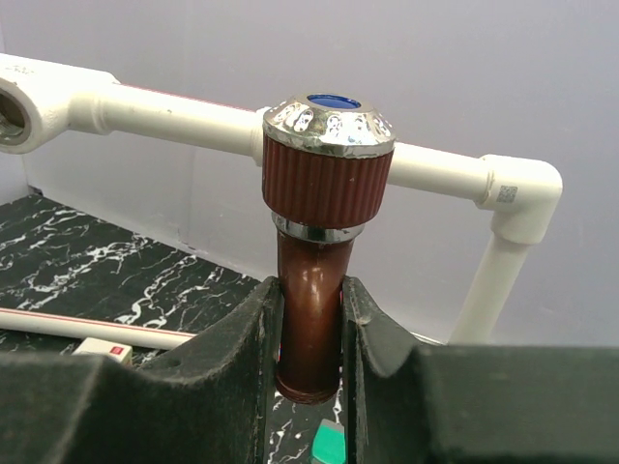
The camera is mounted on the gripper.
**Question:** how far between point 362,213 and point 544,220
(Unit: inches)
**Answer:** 7.0 in

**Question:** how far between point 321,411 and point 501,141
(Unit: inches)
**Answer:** 17.0 in

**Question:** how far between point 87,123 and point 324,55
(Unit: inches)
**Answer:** 17.1 in

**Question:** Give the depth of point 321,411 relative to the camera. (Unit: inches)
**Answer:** 21.0 in

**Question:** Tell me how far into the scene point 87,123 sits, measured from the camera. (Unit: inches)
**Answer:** 8.9 in

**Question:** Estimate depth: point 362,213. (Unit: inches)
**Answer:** 4.6 in

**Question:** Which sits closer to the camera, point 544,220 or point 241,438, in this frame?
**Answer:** point 241,438

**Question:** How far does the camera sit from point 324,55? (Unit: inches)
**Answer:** 23.3 in

